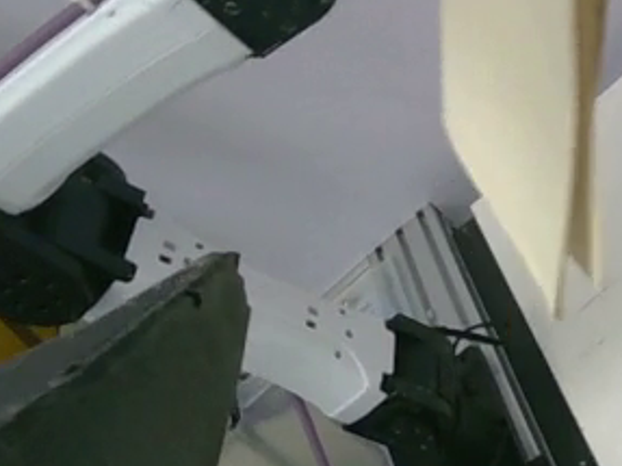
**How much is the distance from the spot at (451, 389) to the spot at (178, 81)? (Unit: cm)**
33.5 centimetres

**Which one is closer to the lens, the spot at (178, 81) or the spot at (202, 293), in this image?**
Looks like the spot at (202, 293).

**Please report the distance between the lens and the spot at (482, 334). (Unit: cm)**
Around 81.7 centimetres.

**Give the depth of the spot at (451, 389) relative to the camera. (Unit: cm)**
Somewhere near 68.6 centimetres.

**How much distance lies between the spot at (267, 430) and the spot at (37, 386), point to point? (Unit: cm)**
About 89.7 centimetres apart.

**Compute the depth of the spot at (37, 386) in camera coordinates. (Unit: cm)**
About 9.6 centimetres from the camera.

